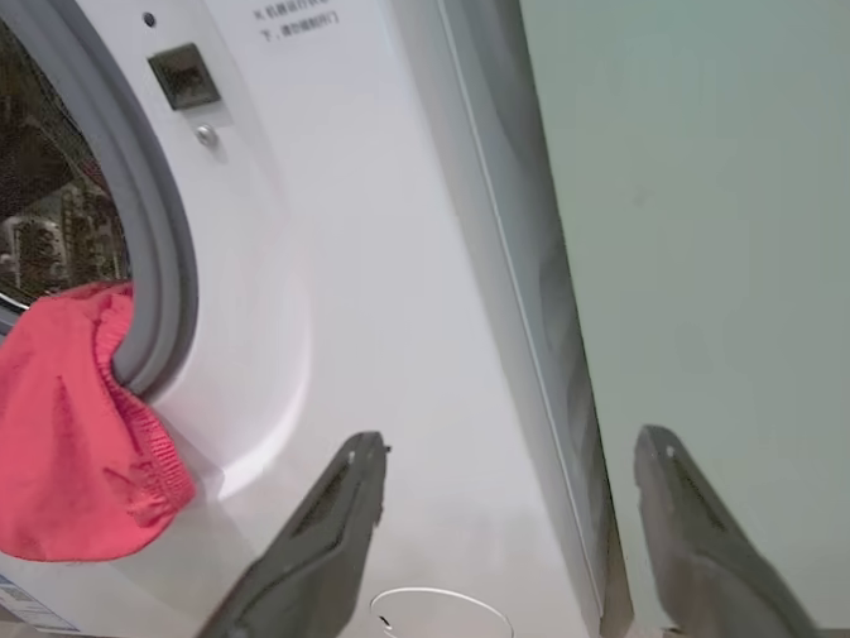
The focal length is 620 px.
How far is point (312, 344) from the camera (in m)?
0.305
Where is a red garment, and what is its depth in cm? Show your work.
Location: (53, 471)
Edges: (8, 335), (78, 559)
Apparent span = sqrt((78 - 8)^2 + (559 - 335)^2) = 235 px
Real span ≈ 14.8 cm
Distance from the camera = focal length * real span / apparent span = 620 * 14.8 / 235 = 39.0 cm
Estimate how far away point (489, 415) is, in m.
0.317
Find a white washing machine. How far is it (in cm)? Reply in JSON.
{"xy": [198, 67], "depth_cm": 24.1}
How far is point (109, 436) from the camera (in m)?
0.353
